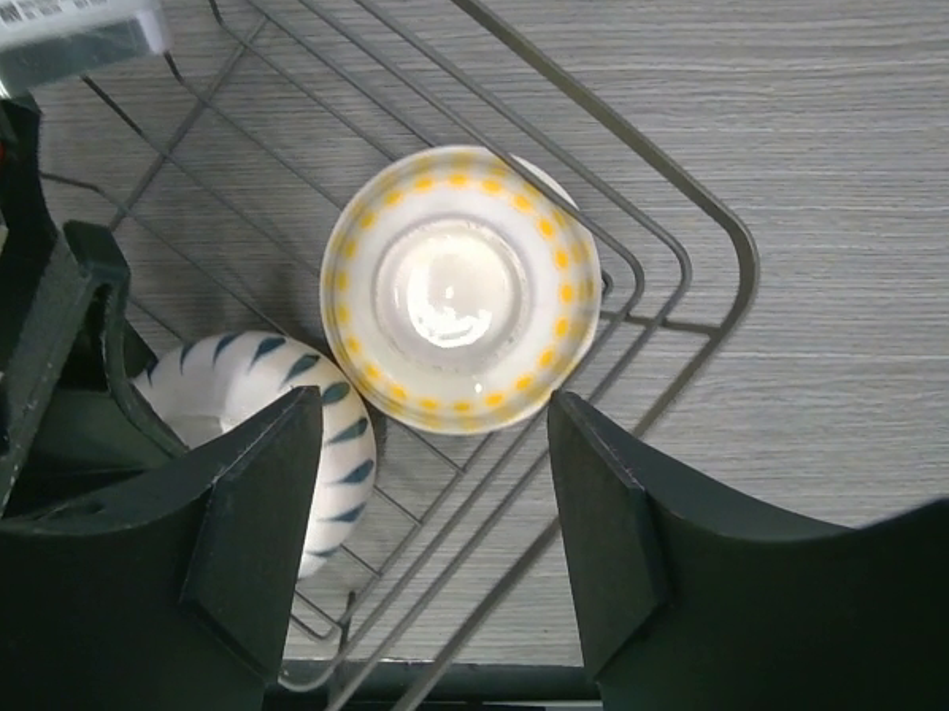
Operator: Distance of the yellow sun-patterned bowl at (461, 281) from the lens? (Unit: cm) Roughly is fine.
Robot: About 22 centimetres.
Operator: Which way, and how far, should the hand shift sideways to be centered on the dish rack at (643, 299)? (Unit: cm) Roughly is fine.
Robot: That's 10 centimetres to the right.
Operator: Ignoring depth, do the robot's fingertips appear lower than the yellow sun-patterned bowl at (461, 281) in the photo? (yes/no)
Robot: Yes.
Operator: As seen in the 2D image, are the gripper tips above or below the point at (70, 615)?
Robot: In the 2D image, the gripper tips are above the point at (70, 615).
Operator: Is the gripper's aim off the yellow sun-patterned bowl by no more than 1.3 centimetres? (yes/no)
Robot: no
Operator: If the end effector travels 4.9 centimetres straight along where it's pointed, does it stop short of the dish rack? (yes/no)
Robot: yes
